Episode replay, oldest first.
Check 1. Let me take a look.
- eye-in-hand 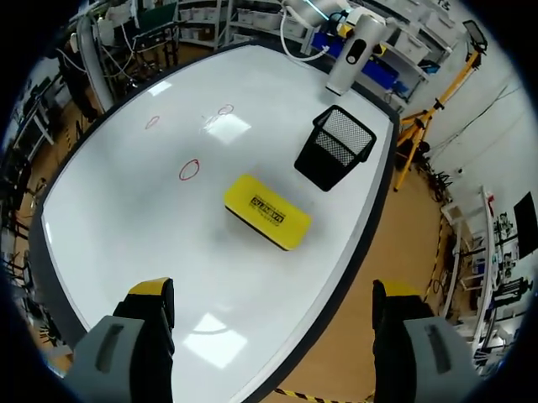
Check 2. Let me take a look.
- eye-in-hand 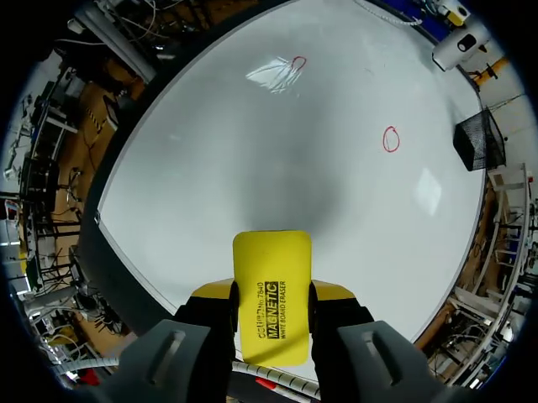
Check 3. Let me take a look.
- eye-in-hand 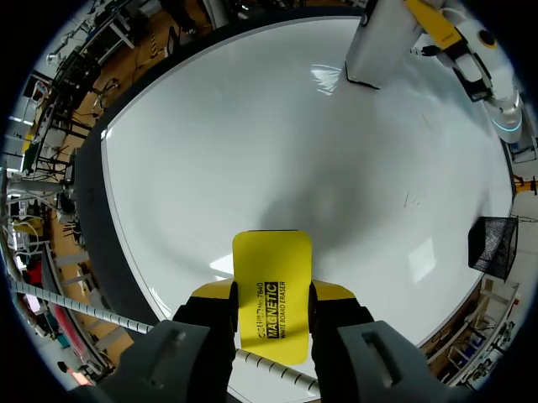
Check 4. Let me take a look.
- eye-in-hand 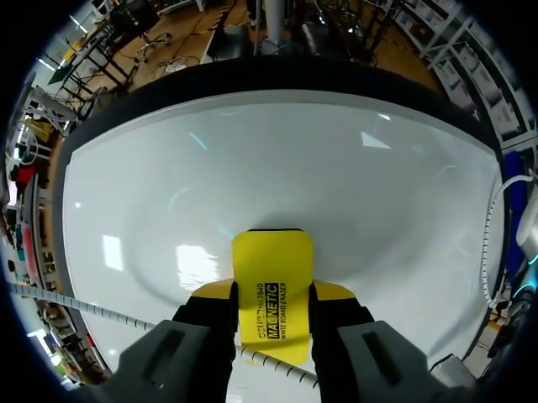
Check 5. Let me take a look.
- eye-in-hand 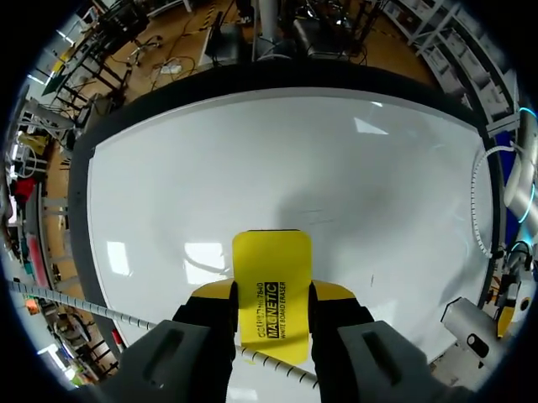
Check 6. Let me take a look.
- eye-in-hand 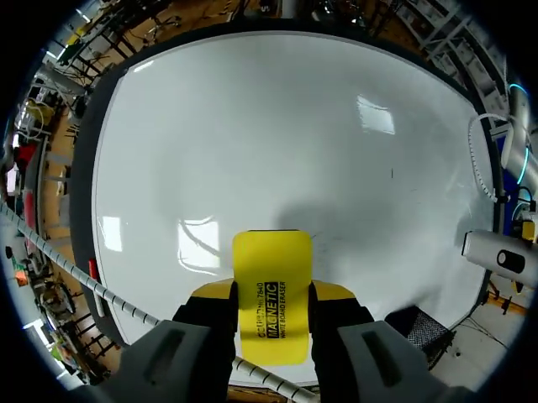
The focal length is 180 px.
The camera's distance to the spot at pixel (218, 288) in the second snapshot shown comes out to 3.3 inches.
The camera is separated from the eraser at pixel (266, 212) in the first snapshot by 8.5 inches.
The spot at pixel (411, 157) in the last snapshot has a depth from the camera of 6.9 inches.
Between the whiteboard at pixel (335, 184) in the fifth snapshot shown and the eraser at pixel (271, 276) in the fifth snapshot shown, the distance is 4.9 inches.
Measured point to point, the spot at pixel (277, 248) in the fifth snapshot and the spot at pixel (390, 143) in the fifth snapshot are 7.7 inches apart.
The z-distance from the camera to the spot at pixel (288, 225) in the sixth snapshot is 7.0 inches.
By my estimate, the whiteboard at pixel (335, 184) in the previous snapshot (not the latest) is 7.1 inches from the camera.
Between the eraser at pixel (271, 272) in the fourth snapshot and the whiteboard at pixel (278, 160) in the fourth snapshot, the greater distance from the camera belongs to the whiteboard.
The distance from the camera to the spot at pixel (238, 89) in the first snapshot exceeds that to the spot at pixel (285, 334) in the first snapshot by 5.7 inches.
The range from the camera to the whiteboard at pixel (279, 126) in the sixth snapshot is 7.0 inches.
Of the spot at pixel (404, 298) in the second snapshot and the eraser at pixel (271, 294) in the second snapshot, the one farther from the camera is the spot at pixel (404, 298) in the second snapshot.
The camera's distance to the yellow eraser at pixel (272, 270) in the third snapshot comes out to 3.9 inches.
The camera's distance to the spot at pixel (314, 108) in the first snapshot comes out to 13.8 inches.
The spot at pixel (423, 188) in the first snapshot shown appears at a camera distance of 60.0 inches.
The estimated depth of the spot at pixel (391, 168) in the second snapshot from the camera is 6.9 inches.
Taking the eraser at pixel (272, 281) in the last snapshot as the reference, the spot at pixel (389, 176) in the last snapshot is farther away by 3.2 inches.
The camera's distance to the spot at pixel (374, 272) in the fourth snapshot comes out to 4.8 inches.
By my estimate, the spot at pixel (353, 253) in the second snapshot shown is 6.9 inches from the camera.
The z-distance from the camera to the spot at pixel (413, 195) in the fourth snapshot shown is 4.9 inches.
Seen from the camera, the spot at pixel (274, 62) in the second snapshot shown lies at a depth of 7.3 inches.
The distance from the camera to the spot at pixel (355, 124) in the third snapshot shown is 6.3 inches.
